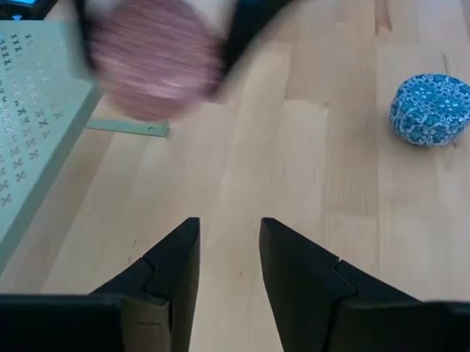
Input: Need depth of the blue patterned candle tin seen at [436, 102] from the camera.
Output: Maybe 28.6 cm.
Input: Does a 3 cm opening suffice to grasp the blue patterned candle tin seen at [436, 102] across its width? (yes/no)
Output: no
